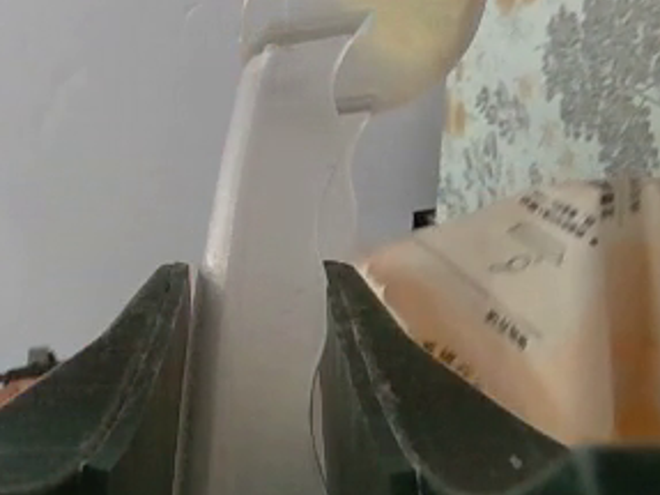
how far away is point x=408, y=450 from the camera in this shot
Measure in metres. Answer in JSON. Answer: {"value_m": 0.077}
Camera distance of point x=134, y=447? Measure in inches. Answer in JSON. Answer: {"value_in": 3.2}
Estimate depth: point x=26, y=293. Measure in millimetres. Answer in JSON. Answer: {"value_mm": 805}
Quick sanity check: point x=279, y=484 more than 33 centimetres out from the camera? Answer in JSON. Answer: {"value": false}
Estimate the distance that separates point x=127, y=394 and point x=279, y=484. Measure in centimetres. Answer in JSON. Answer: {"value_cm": 4.8}
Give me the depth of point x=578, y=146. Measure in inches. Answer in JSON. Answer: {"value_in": 19.7}
